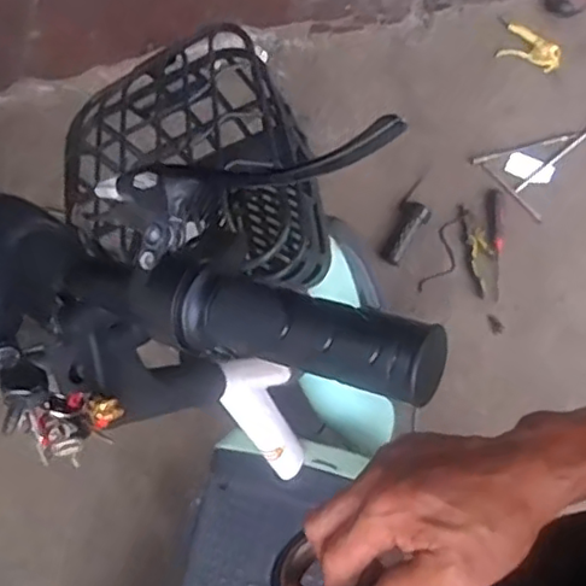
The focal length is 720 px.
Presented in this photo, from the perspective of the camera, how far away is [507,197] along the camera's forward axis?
1443mm

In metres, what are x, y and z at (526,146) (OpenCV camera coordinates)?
(0.475, -0.296, 1.477)

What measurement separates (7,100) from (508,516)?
145.9 cm

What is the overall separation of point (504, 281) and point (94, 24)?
1.018 m

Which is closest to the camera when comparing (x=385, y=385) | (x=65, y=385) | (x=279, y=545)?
(x=385, y=385)

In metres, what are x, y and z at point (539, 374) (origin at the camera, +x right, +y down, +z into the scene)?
(0.462, 0.153, 1.336)

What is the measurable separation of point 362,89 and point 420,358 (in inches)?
50.65

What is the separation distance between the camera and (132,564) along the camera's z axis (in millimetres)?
1321

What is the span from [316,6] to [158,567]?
46.78 inches

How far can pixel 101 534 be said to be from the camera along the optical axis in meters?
1.329

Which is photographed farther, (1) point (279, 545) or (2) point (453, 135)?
(2) point (453, 135)

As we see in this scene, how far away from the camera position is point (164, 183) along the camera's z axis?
0.364 meters

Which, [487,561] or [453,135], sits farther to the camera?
[453,135]

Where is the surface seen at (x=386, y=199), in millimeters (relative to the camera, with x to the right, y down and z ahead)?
(185, -183, 1431)

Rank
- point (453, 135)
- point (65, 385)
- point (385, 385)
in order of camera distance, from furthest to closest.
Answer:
point (453, 135)
point (65, 385)
point (385, 385)

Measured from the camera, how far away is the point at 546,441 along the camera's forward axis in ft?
1.165

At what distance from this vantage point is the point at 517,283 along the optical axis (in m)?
1.386

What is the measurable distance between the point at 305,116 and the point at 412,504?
126.0cm

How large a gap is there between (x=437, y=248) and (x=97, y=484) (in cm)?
79.7

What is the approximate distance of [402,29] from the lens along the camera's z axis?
1.501 metres

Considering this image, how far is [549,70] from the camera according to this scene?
4.883ft

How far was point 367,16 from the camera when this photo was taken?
4.973ft

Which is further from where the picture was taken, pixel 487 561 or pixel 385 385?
pixel 487 561
